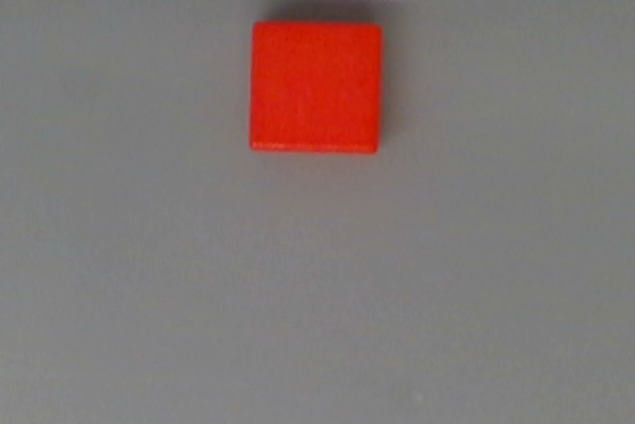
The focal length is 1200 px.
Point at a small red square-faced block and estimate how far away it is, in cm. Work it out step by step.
Pixel: (316, 85)
Edges: (250, 85), (380, 89)
Size in the image = √((380 − 250)² + (89 − 85)²) = 130 px
Physical size ≈ 4.5 cm
Distance from the camera = focal length × physical size ÷ size in the image = 1200 × 4.5 ÷ 130 = 41.5 cm
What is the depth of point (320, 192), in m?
0.435
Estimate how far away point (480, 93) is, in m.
0.433
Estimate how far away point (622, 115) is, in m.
0.432
